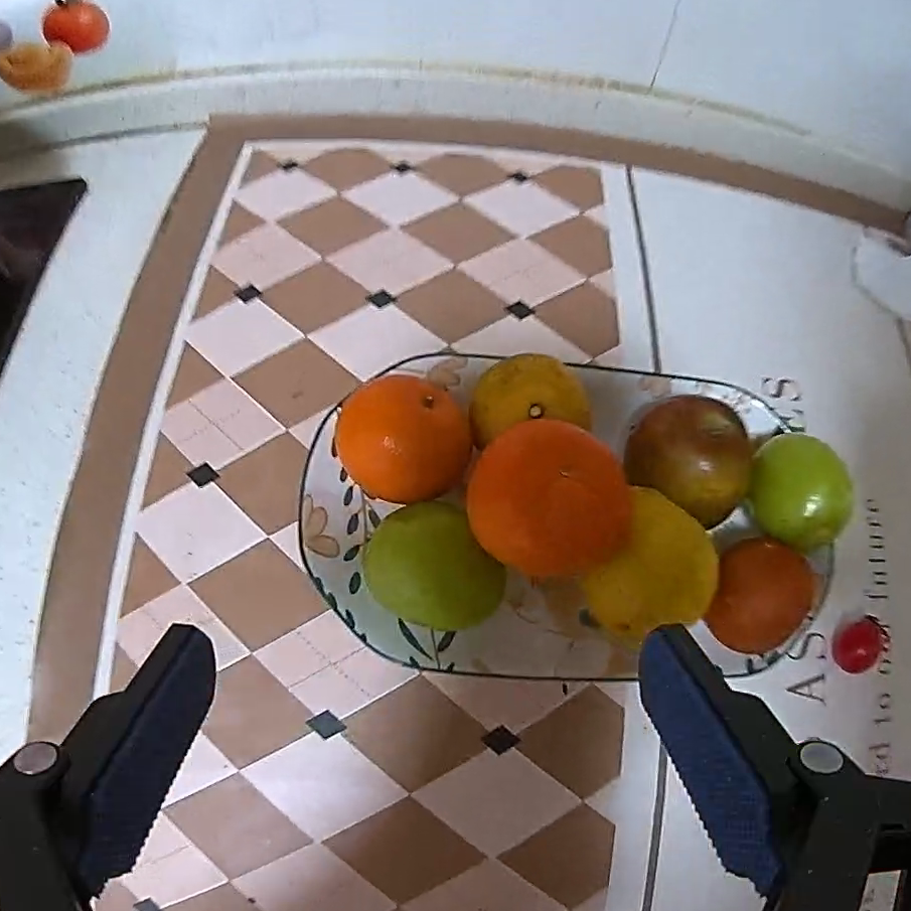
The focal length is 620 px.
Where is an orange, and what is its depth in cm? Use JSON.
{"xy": [549, 494], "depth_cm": 22.0}
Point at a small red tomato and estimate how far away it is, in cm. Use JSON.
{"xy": [857, 648], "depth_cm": 26.3}
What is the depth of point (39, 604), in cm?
29.0
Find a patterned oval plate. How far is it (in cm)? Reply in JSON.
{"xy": [544, 630], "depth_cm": 27.9}
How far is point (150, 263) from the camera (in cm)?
37.4
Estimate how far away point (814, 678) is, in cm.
27.7
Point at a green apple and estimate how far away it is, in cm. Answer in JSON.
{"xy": [800, 494], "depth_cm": 25.0}
